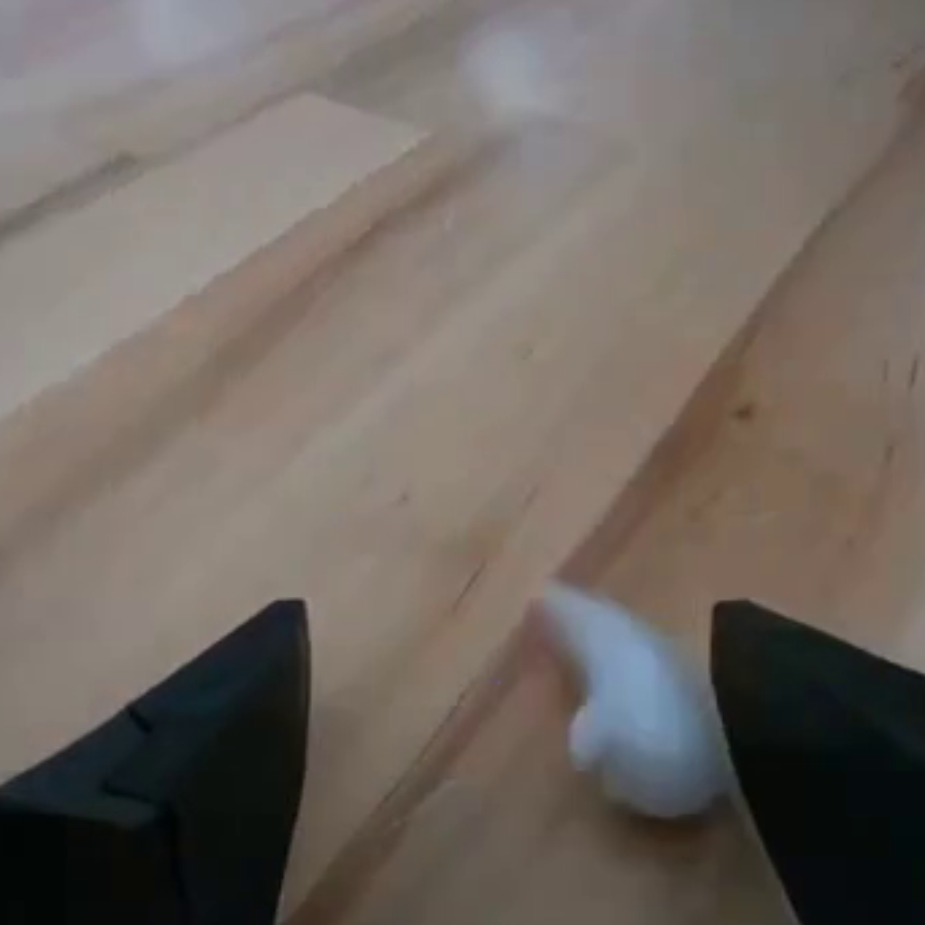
To face the small white ghost head-on, the hand should translate 0.013 m to the right and 0.011 m down.
